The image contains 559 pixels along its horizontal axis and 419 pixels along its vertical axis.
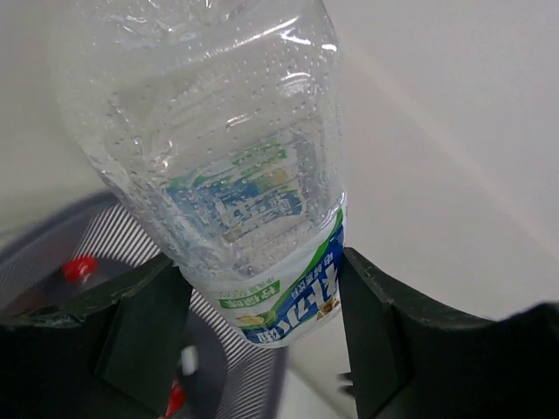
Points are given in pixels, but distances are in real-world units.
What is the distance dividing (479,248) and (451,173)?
134 mm

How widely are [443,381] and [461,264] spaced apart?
1.897 feet

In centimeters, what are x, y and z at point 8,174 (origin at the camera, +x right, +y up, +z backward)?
(-37.3, 5.3, -46.6)

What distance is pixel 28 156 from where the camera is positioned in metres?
0.471

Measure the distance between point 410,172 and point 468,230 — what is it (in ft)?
0.427

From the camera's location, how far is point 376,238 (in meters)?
0.599

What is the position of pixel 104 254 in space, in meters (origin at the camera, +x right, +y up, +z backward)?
(-0.194, -0.046, -0.378)

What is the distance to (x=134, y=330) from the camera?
87mm

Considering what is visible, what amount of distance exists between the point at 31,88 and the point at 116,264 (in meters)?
0.224

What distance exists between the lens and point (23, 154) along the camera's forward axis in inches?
18.08

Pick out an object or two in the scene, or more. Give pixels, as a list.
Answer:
- bottle (244,175)

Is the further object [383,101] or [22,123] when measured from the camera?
[383,101]

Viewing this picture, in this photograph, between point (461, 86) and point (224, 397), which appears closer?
point (224, 397)

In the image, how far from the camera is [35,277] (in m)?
0.299

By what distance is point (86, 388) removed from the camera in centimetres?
6.8

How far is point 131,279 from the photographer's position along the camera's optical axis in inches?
3.90

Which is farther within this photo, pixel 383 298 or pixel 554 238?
pixel 554 238

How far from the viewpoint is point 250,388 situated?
1.181 feet
